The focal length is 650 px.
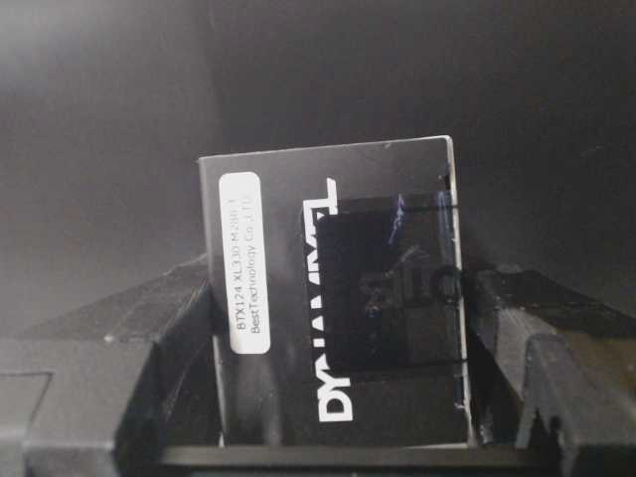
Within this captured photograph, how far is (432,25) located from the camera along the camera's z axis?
18.0 cm

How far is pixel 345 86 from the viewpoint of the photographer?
184 millimetres

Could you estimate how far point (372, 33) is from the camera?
0.182 m

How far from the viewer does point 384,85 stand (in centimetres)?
18.2

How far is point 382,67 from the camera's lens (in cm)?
18.2

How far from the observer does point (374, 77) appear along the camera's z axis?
0.598 feet

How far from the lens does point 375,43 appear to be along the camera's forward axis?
18.2 cm
